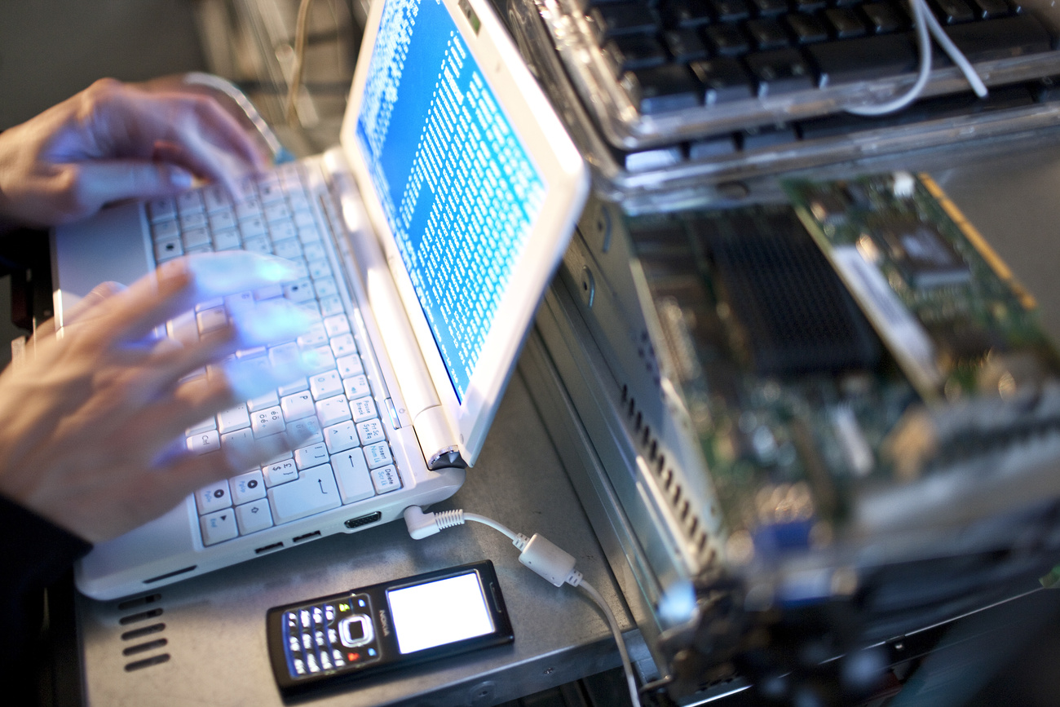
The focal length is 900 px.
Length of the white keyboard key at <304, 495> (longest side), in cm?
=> 3.1 cm
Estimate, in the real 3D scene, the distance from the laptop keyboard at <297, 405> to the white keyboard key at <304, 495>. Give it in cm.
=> 5.2 cm
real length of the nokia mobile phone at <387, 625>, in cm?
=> 10.4 cm
